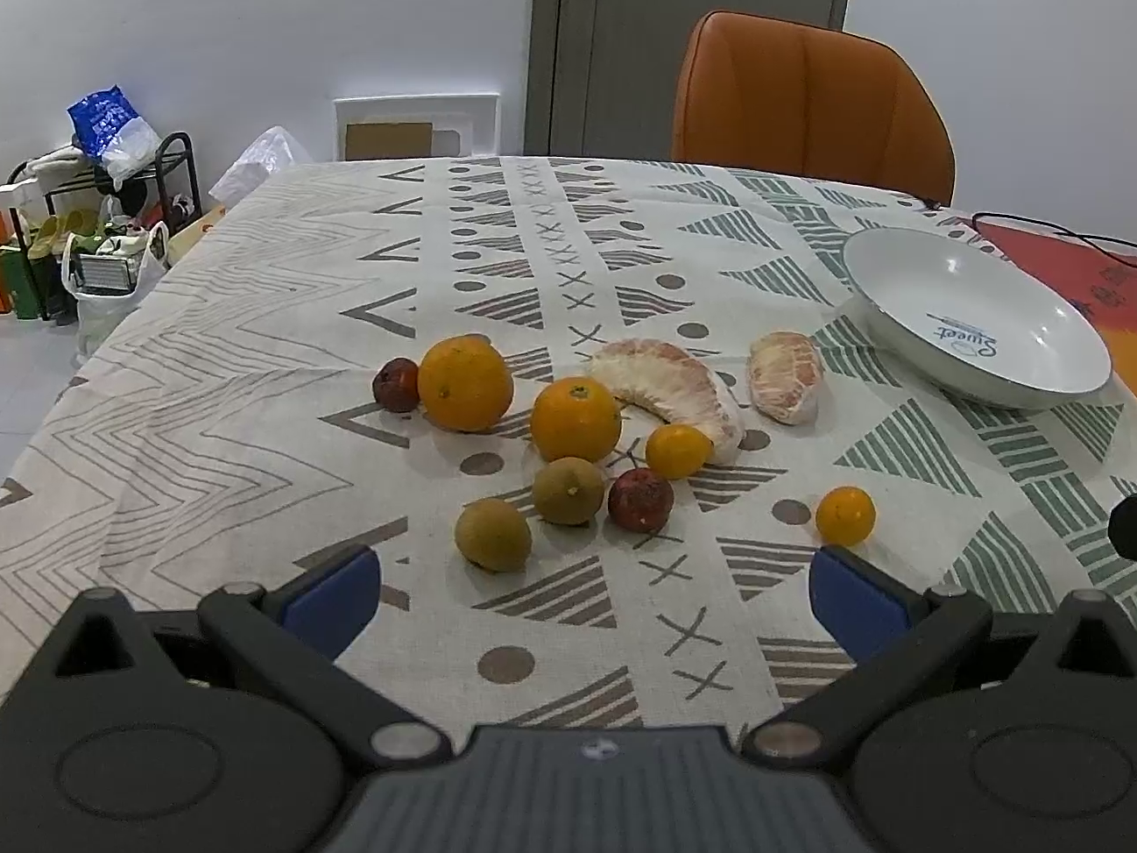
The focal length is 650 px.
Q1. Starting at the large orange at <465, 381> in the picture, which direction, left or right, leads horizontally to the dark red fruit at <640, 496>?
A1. Right.

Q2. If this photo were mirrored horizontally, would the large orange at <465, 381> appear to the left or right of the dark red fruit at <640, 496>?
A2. Right.

